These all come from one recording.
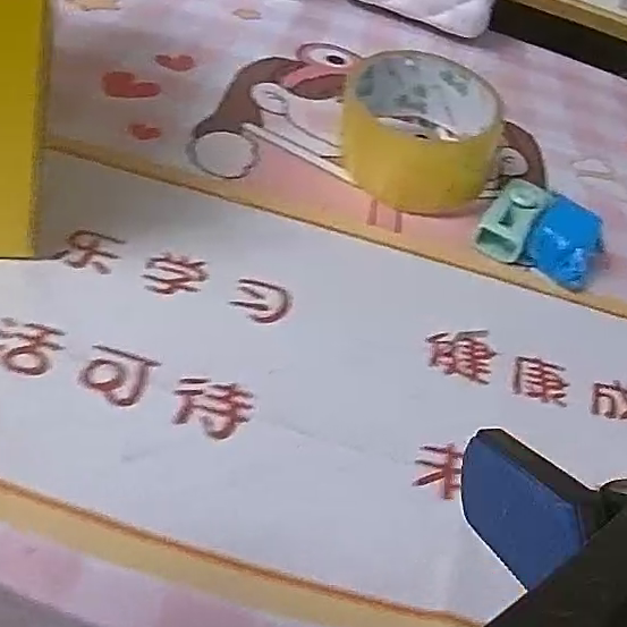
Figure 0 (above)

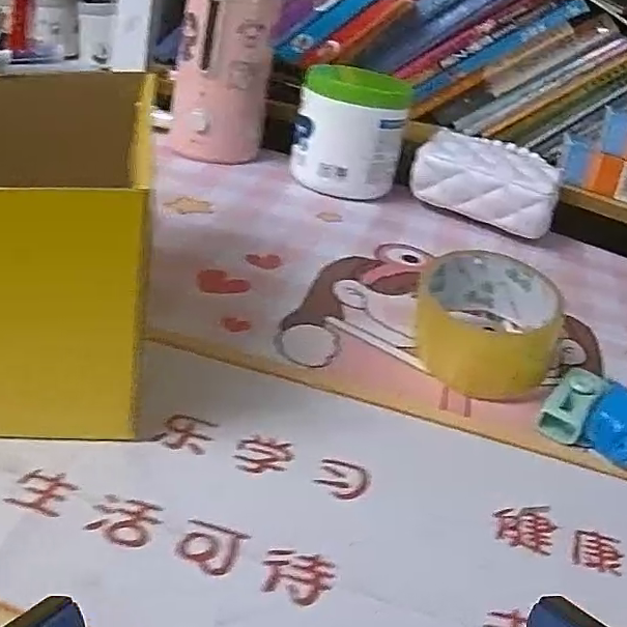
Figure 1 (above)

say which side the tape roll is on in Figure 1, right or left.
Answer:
Right.
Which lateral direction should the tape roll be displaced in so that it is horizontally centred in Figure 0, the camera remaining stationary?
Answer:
Left.
